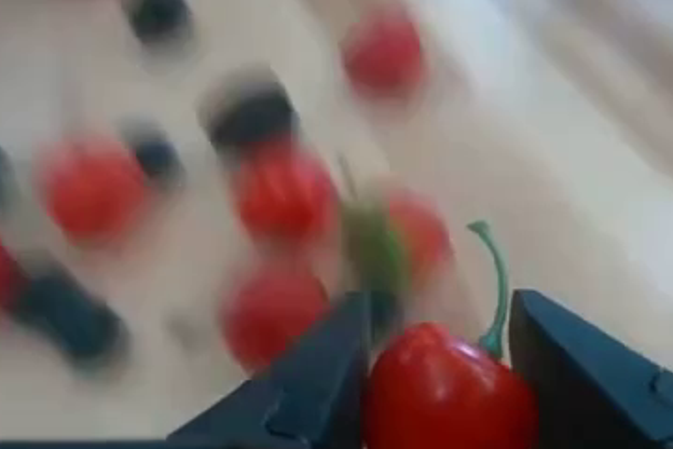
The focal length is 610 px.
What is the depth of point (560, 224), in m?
0.164
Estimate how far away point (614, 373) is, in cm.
7.3
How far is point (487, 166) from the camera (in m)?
0.179
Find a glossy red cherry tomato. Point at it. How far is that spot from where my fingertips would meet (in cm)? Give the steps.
Where the fingertips would meet: at (449, 320), depth ≈ 11.0 cm
Glossy red cherry tomato: at (284, 190), depth ≈ 14.5 cm
Ahead = object depth - fingertip depth = 14.5 - 11.0 = 3.5 cm
Right of the fingertips ≈ -3.6 cm
Down from the fingertips ≈ -2.5 cm
Distance = sqrt(ahead^2 + right^2 + down^2) = sqrt(3.5^2 + (-3.6)^2 + (-2.5)^2) = 5.6 cm
